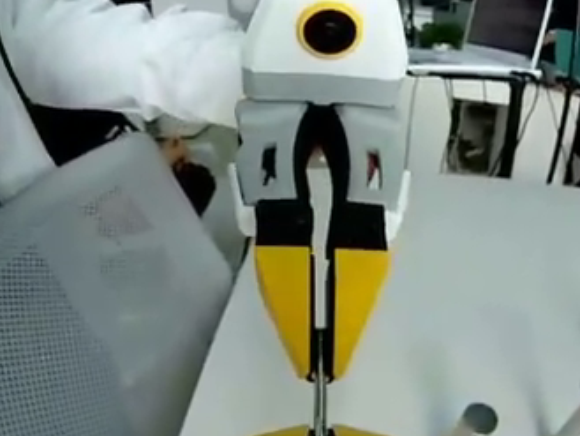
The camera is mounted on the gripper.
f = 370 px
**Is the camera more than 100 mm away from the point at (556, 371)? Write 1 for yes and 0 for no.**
1

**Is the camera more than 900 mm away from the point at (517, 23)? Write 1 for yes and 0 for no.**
0

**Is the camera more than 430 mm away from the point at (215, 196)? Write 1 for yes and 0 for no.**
1

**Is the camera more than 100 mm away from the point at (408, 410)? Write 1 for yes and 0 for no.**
1

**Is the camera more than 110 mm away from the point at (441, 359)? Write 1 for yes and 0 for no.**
1

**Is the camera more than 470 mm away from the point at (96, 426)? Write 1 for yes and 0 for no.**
0

